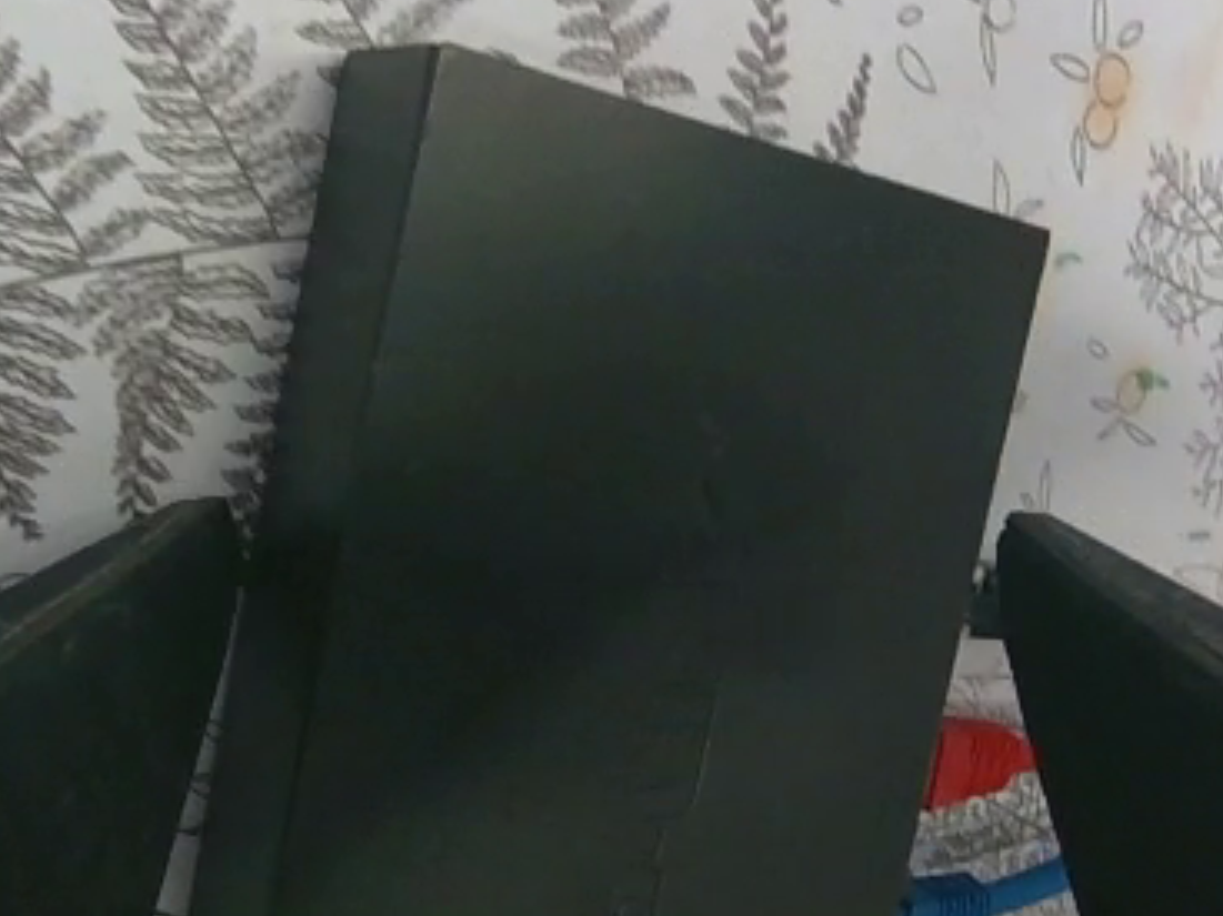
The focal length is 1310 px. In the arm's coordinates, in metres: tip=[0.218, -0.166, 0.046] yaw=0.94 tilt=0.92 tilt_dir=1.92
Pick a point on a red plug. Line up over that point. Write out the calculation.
Red plug: at (978, 757)
Where the gripper would land: (595, 536)
Offset right in the image ≈ 0.081 m
Offset up in the image ≈ -0.052 m
Image right, in the arm's axes = (cos(yaw), sin(yaw)) = (cos(0.94), sin(0.94)) = (0.590, 0.808)
Image up, in the arm's axes = (-sin(yaw), cos(yaw)) = (-0.808, 0.590)
Move = offset right · image right + offset up · image up = 0.081 · (0.590, 0.808) + (-0.052) · (-0.808, 0.590) = (0.090, 0.035) m
Target = tip + move = (0.218, -0.166) + (0.090, 0.035) = (0.308, -0.131) m
Distance to move = √(0.090² + 0.035²) = 0.097 m
Lined up to begin with (within 0.02 m)? 0.097 ≥ 0.02, so no
